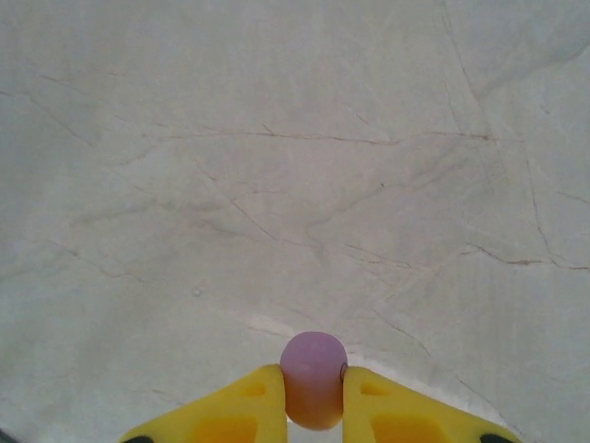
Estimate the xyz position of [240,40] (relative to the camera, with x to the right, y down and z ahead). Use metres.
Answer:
(-0.026, -0.088, 0.206)

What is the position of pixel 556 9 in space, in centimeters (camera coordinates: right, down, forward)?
(10.0, -8.1, 15.7)

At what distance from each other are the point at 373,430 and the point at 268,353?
6.20 inches

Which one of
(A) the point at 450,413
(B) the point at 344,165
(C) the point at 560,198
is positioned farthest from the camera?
(B) the point at 344,165

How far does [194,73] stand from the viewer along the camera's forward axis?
21.7cm

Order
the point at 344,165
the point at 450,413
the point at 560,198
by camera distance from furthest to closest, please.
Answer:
the point at 344,165 → the point at 560,198 → the point at 450,413

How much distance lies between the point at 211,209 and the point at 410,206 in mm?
102

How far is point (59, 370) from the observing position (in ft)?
0.891

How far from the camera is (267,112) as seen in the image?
0.669 ft

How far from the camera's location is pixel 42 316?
0.273 meters

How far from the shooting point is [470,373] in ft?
0.588

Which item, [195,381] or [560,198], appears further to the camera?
[195,381]

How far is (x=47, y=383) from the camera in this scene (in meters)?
0.277

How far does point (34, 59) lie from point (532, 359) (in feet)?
1.022

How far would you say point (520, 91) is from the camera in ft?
0.538

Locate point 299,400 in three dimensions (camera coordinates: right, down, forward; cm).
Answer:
(0.1, 3.7, 8.5)

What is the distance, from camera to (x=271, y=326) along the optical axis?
0.213 m

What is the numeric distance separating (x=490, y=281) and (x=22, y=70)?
0.289 m

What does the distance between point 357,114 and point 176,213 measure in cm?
11.0

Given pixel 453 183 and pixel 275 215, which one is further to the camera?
pixel 275 215

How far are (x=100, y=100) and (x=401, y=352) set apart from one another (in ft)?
0.695

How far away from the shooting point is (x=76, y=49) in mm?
243

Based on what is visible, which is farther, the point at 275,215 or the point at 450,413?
the point at 275,215
